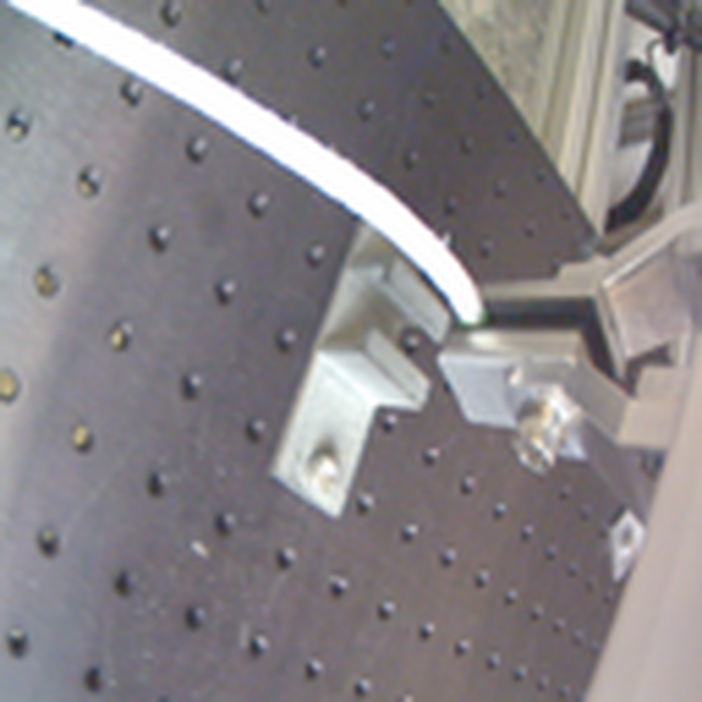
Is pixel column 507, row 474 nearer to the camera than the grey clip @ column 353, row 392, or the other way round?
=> Should be the grey clip @ column 353, row 392.
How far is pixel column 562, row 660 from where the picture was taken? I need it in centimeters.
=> Maybe 29.6 centimeters.
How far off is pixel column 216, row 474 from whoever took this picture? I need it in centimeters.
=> Estimated at 17.9 centimeters.
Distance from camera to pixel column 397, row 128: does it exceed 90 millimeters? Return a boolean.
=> true
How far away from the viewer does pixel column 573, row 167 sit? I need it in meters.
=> Roughly 0.321 meters from the viewpoint.
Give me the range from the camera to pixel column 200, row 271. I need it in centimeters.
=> Depth: 17.6 centimeters.
